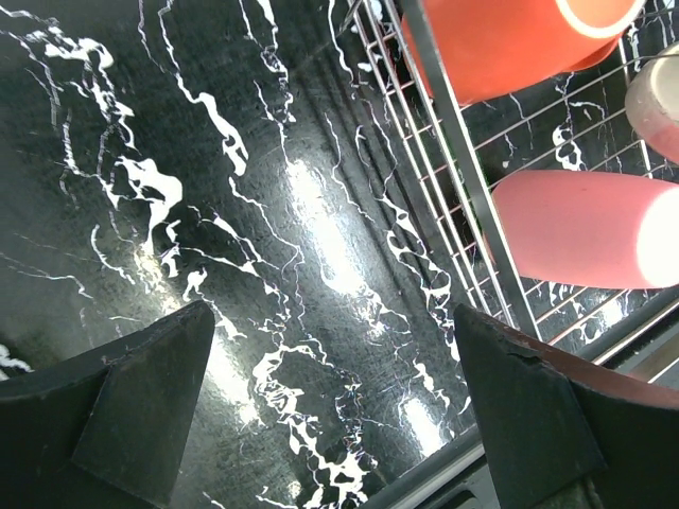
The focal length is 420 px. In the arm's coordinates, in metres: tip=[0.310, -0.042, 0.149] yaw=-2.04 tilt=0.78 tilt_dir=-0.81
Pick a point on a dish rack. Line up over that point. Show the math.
Dish rack: pixel (456, 154)
Where the gripper would land: (273, 260)
Gap right in the picture ~ 0.067 m
Gap up in the picture ~ 0.062 m
Picture right, in the arm's axes = (cos(yaw), sin(yaw)) = (cos(-2.04), sin(-2.04)) = (-0.452, -0.892)
Picture up, in the arm's axes = (-sin(yaw), cos(yaw)) = (0.892, -0.452)
Move = gap right * picture right + gap up * picture up = 0.067 * (-0.452, -0.892) + 0.062 * (0.892, -0.452) = (0.025, -0.088) m
Target = tip + move = (0.310, -0.042) + (0.025, -0.088) = (0.335, -0.130) m
Length of the move = sqrt(0.025**2 + (-0.088)**2) = 0.091 m
Lined up to begin with (within 0.02 m)? 0.091 >= 0.02, so no
